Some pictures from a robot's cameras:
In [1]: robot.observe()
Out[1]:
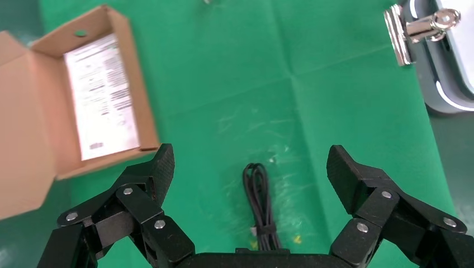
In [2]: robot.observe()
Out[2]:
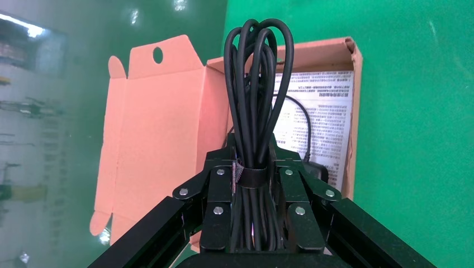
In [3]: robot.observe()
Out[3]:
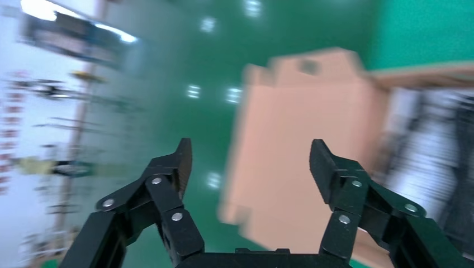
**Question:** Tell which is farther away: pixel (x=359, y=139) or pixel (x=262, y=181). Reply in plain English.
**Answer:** Pixel (x=262, y=181) is the more distant one.

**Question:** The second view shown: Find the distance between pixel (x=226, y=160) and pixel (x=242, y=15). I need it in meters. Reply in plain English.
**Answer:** About 0.261 m, straight-line.

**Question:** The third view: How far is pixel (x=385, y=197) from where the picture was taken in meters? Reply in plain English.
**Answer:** 0.104 m, roughly.

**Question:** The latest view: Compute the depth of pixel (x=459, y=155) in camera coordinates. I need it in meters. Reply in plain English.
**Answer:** 0.276 m.

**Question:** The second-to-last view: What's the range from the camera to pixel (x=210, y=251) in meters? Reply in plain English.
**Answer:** It's 0.079 m away.

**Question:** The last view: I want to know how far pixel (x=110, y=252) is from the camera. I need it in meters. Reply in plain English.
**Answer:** It's roughly 0.086 m from the lens.

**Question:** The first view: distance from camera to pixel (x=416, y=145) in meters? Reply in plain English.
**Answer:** 0.304 m.

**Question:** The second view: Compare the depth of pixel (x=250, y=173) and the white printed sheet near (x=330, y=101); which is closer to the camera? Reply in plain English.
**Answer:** That would be pixel (x=250, y=173).

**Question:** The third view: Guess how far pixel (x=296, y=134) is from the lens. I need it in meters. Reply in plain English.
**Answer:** 0.389 m or so.

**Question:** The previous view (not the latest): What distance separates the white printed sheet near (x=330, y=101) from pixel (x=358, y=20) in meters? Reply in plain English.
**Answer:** Looks like 0.085 m.

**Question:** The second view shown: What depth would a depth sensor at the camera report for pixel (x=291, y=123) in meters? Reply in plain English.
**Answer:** Roughly 0.276 m.

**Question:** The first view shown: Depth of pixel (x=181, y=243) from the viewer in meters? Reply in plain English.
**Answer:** Maybe 0.079 m.

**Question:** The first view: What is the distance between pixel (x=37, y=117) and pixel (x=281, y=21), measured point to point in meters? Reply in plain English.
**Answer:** Looks like 0.428 m.

